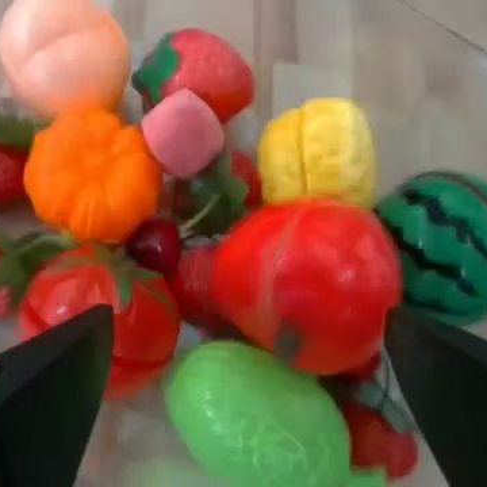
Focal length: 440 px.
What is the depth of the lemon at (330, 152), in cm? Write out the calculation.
True size ≈ 4.6 cm
Edges: (257, 152), (375, 152)
Size in pixels = 375 - 257 = 118 px
Distance = focal length * true size / size in pixels = 440 * 4.6 / 118 = 17.2 cm
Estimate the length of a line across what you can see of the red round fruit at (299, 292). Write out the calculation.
True size ≈ 5.1 cm
Edges: (277, 348), (336, 200)
Size in pixels = sqrt((336 - 277)^2 + (348 - 200)^2) = 159 px
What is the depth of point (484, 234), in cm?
15.0
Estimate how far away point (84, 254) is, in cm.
14.6
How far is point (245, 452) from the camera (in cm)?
13.2
